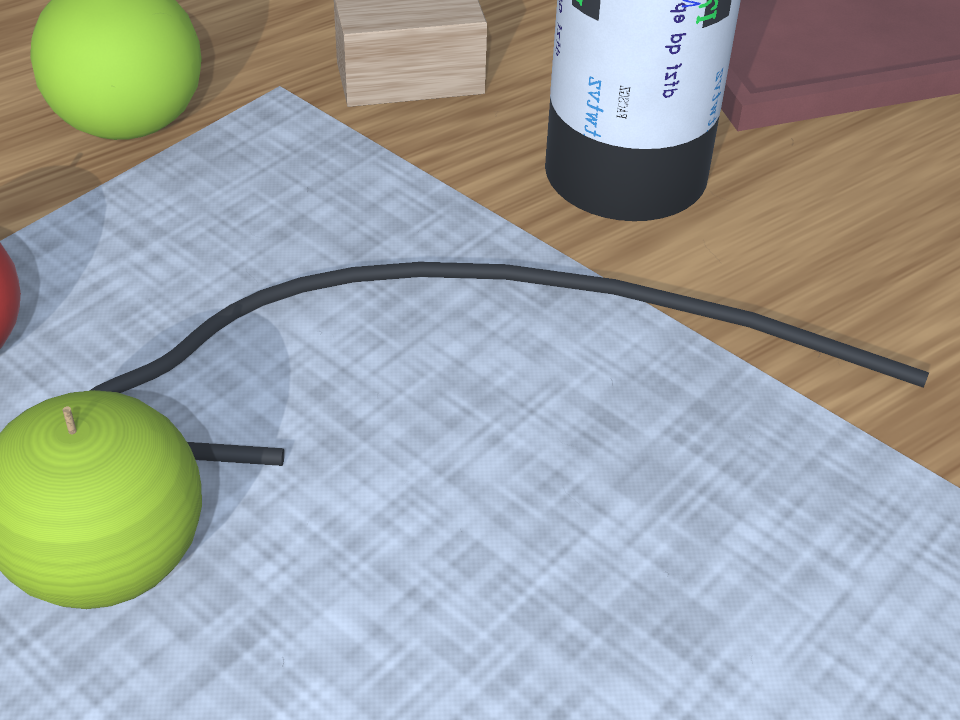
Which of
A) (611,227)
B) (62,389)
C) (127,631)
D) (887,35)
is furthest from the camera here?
(887,35)

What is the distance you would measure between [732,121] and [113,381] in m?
0.32

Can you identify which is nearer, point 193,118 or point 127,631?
point 127,631

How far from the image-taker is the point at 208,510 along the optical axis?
0.51 m

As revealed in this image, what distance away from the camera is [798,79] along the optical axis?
703 mm

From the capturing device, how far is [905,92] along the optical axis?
69.2 centimetres

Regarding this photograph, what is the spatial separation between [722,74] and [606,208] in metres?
0.08

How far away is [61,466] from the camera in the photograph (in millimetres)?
433

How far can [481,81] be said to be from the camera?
0.69m

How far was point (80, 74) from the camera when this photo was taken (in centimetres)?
61.0

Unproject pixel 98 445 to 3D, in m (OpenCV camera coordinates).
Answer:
(-0.119, 0.027, 0.438)

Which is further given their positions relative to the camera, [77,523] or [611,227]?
[611,227]

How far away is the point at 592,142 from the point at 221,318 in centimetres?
17.5

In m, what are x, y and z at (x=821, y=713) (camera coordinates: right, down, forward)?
(0.110, 0.114, 0.453)

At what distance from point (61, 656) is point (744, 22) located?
479 mm

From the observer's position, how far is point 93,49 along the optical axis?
1.990 feet

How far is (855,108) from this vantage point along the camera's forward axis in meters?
0.69

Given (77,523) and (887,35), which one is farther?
(887,35)

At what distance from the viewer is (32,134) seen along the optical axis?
0.66 m

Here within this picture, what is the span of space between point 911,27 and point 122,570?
51.4 cm

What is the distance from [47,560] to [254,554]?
0.264 feet

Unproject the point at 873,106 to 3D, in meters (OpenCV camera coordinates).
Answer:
(0.194, -0.125, 0.692)

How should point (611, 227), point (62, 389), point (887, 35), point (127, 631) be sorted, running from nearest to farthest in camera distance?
1. point (127, 631)
2. point (62, 389)
3. point (611, 227)
4. point (887, 35)
